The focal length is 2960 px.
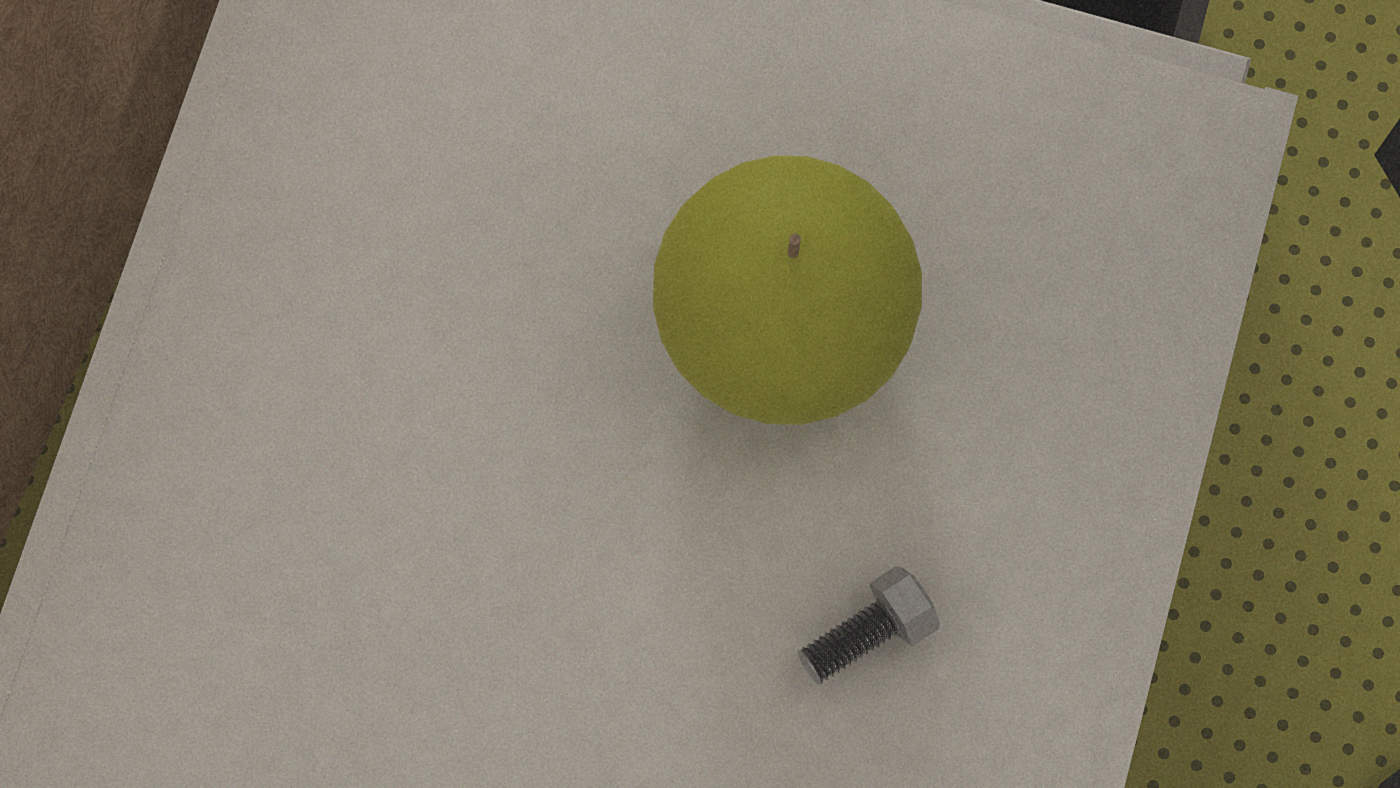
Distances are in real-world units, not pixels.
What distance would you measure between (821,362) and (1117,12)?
39.0 cm

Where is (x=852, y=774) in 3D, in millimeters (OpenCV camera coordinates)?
(36, 89, 692)

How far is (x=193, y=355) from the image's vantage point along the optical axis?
28.19 inches

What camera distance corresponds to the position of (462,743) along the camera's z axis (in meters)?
0.69

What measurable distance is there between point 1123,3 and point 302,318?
1.309 ft

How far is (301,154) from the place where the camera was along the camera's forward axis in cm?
73.0

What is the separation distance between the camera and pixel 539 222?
72.6cm

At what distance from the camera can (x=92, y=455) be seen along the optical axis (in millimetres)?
709

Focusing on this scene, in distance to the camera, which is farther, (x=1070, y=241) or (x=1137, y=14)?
(x=1137, y=14)

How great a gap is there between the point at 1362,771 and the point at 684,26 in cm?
38.0

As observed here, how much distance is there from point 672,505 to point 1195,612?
0.32 m

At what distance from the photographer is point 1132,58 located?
29.14 inches

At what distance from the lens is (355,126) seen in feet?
2.40

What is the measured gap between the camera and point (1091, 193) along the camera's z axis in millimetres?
731

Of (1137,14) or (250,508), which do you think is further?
(1137,14)

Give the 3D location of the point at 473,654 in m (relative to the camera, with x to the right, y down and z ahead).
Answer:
(-0.053, 0.062, 0.698)
